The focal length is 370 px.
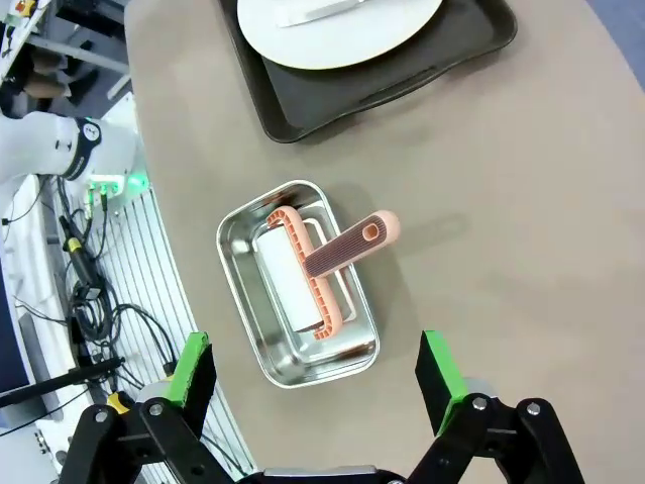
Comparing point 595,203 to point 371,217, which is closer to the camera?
point 371,217

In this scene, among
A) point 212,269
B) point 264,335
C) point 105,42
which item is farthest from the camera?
point 105,42

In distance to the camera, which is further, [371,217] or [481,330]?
[481,330]

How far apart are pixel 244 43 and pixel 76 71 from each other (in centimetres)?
239.0

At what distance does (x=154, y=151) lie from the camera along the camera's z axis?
0.469 metres

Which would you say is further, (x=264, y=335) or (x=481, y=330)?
(x=264, y=335)

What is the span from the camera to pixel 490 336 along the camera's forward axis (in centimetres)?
32.0

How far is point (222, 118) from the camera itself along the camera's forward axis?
426 millimetres

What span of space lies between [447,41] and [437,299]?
261mm

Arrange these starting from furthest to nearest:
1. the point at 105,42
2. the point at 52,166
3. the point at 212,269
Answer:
1. the point at 105,42
2. the point at 52,166
3. the point at 212,269

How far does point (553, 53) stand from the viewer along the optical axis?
0.931 ft

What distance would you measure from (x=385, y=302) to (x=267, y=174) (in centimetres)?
18.9

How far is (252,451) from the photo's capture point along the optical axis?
423 mm

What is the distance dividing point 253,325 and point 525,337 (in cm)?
26.9

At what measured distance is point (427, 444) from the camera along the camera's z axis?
0.342m

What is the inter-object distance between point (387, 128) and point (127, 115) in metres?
0.599

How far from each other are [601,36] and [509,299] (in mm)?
300

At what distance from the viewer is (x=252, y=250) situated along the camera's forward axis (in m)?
0.402

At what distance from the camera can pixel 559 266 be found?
29.4 cm

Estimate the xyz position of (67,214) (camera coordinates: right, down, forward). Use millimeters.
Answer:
(-635, -70, 757)

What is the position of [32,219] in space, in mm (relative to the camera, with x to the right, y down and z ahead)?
(-810, -66, 798)

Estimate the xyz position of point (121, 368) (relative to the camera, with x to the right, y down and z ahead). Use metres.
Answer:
(-0.462, 0.288, 0.722)

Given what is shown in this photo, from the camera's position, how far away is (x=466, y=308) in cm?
32.8
